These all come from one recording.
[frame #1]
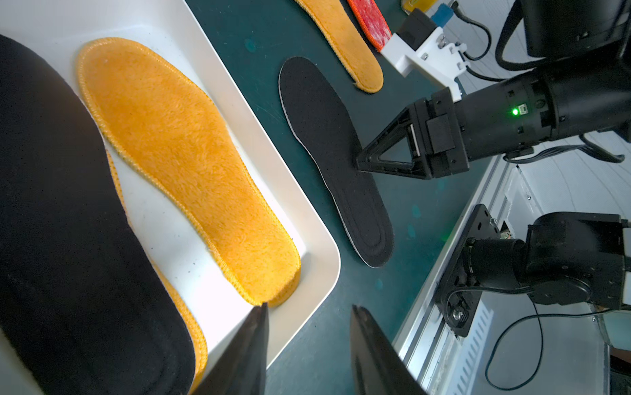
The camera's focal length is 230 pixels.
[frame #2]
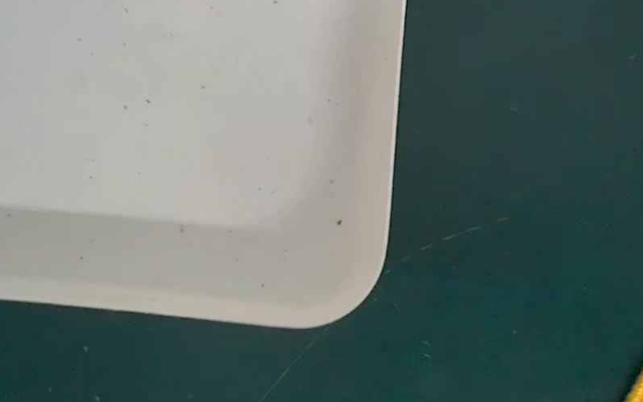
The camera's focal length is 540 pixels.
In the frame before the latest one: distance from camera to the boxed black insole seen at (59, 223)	126 millimetres.
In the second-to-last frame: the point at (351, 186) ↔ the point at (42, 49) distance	264 millimetres.
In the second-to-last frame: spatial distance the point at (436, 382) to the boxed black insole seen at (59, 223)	373 millimetres.
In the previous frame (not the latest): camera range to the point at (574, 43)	141 millimetres.
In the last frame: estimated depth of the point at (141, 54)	235 millimetres.
